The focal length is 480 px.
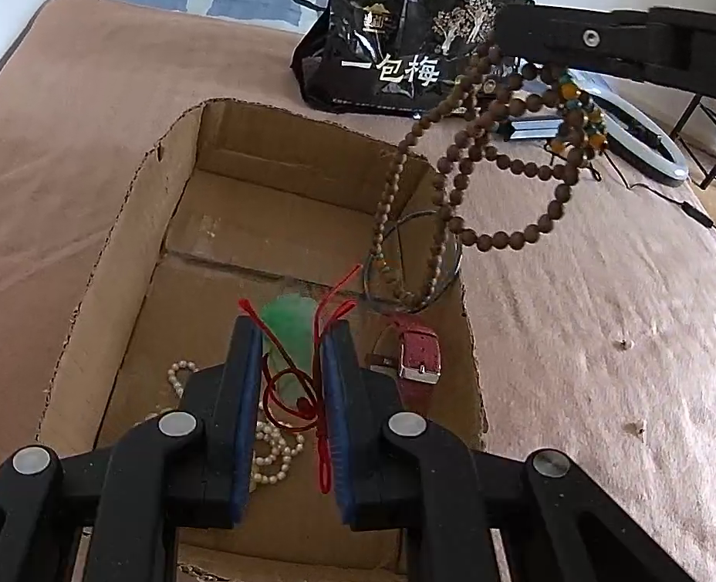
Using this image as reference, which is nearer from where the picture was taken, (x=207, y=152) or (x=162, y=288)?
(x=162, y=288)

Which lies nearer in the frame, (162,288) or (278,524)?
(278,524)

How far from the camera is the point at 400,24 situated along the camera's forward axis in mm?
381

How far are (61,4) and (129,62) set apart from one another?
13.1 centimetres

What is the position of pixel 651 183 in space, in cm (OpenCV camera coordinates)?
(43.6, -13.4, 59.0)

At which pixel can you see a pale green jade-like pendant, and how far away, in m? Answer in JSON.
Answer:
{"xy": [291, 332], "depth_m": 0.124}

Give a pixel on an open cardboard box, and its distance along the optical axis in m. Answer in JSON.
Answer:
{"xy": [125, 282], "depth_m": 0.213}

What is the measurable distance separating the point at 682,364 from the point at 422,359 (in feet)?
1.06

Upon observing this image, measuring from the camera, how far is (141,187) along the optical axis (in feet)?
0.73

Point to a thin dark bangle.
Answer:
(410, 258)

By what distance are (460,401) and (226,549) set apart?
12.7 cm

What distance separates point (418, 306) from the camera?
27.5cm

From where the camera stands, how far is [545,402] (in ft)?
0.99

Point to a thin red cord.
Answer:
[287, 405]

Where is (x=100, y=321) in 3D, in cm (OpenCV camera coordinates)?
(-11.2, 1.7, 18.8)

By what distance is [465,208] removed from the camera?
1.307ft

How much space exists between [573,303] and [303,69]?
1.061ft

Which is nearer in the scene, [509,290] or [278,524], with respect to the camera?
[278,524]

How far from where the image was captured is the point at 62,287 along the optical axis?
232 mm

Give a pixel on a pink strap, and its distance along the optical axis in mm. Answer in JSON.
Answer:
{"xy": [420, 355], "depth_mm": 220}

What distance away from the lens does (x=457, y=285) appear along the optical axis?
0.827ft

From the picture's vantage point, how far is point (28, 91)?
11.90 inches
